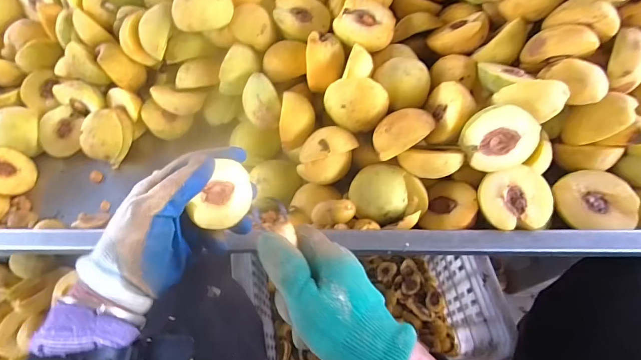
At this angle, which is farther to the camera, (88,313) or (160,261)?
(160,261)

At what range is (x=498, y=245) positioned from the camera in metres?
0.355

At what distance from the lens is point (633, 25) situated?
0.390 meters

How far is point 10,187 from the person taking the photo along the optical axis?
439 mm

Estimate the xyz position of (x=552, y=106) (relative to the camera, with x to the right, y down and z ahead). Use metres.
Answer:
(0.216, -0.069, 0.347)

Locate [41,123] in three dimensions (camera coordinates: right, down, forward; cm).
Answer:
(-37.2, -7.6, 47.1)

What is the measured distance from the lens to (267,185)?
1.355ft

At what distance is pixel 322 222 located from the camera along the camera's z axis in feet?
1.257

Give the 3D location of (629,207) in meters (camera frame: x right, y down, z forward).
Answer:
(0.315, 0.027, 0.384)

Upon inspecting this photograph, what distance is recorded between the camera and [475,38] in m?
0.406

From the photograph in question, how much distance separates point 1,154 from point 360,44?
0.465 meters

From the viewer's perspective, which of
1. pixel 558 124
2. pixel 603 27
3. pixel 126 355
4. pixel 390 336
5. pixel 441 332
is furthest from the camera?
pixel 441 332

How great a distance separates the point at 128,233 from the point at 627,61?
1.604 ft

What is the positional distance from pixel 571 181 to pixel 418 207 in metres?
0.165

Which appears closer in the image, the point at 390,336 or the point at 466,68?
the point at 390,336

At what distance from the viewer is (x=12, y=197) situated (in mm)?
447

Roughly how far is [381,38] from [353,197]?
0.184 m

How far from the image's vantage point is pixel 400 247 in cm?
35.1

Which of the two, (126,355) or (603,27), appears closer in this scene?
(126,355)

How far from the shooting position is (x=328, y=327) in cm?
22.3

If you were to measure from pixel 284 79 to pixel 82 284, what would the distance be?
11.42 inches

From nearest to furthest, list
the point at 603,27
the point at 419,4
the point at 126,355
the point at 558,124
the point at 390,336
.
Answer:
1. the point at 390,336
2. the point at 126,355
3. the point at 603,27
4. the point at 558,124
5. the point at 419,4

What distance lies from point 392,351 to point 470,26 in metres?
0.358
